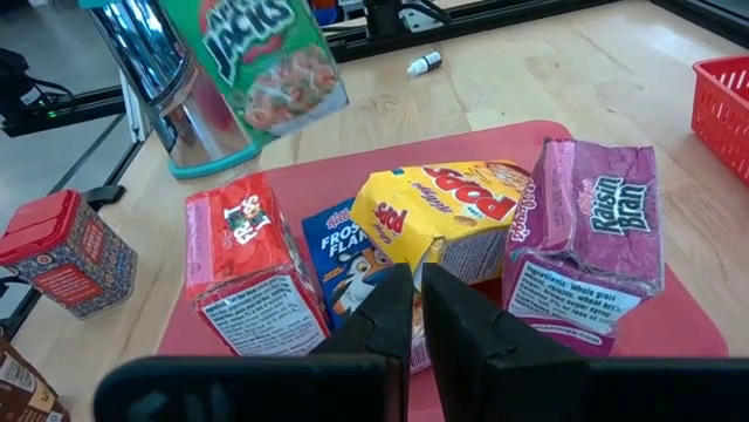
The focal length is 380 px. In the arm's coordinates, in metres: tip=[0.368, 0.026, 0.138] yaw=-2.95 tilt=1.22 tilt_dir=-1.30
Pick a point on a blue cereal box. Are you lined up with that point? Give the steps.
Blue cereal box: pixel (352, 264)
Where the gripper would land, going straight down: below the image
Gap right in the image ≈ -0.046 m
Gap up in the image ≈ 0.088 m
Image right, in the arm's axes = (cos(yaw), sin(yaw)) = (cos(-2.95), sin(-2.95)) = (-0.982, -0.190)
Image up, in the arm's axes = (-sin(yaw), cos(yaw)) = (0.190, -0.982)
Move = gap right × image right + gap up × image up = -0.046 × (-0.982, -0.190) + 0.088 × (0.190, -0.982) = (0.062, -0.078) m
Goal = tip + move = (0.368, 0.026) + (0.062, -0.078) = (0.430, -0.052) m
Length of the move = √(0.062² + (-0.078)²) = 0.100 m
Lined up (within 0.02 m)? 0.100 ≥ 0.02, so no
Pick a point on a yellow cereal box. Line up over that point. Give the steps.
Yellow cereal box: pixel (433, 211)
Where the gripper would land, going straight down: below the image
Gap right in the image ≈ 0.009 m
Gap up in the image ≈ 0.080 m
Image right, in the arm's axes = (cos(yaw), sin(yaw)) = (cos(-2.95), sin(-2.95)) = (-0.982, -0.190)
Image up, in the arm's axes = (-sin(yaw), cos(yaw)) = (0.190, -0.982)
Move = gap right × image right + gap up × image up = 0.009 × (-0.982, -0.190) + 0.080 × (0.190, -0.982) = (0.006, -0.080) m
Goal = tip + move = (0.368, 0.026) + (0.006, -0.080) = (0.374, -0.054) m
Length of the move = √(0.006² + (-0.080)²) = 0.080 m
Already lined up (within 0.02 m)? 0.080 ≥ 0.02, so no
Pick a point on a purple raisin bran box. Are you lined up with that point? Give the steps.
Purple raisin bran box: pixel (583, 257)
Where the gripper would land, going straight down: below the image
Gap right in the image ≈ 0.053 m
Gap up in the image ≈ 0.012 m
Image right, in the arm's axes = (cos(yaw), sin(yaw)) = (cos(-2.95), sin(-2.95)) = (-0.982, -0.190)
Image up, in the arm's axes = (-sin(yaw), cos(yaw)) = (0.190, -0.982)
Move = gap right × image right + gap up × image up = 0.053 × (-0.982, -0.190) + 0.012 × (0.190, -0.982) = (-0.050, -0.022) m
Goal = tip + move = (0.368, 0.026) + (-0.050, -0.022) = (0.318, 0.004) m
Length of the move = √((-0.050)² + (-0.022)²) = 0.055 m
Lined up (within 0.02 m)? 0.055 ≥ 0.02, so no
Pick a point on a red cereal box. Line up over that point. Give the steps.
Red cereal box: pixel (253, 297)
Where the gripper would land, going straight down: below the image
Gap right in the image ≈ -0.065 m
Gap up in the image ≈ 0.020 m
Image right, in the arm's axes = (cos(yaw), sin(yaw)) = (cos(-2.95), sin(-2.95)) = (-0.982, -0.190)
Image up, in the arm's axes = (-sin(yaw), cos(yaw)) = (0.190, -0.982)
Move = gap right × image right + gap up × image up = -0.065 × (-0.982, -0.190) + 0.020 × (0.190, -0.982) = (0.068, -0.007) m
Goal = tip + move = (0.368, 0.026) + (0.068, -0.007) = (0.436, 0.019) m
Length of the move = √(0.068² + (-0.007)²) = 0.068 m
Already lined up (within 0.02 m)? 0.068 ≥ 0.02, so no
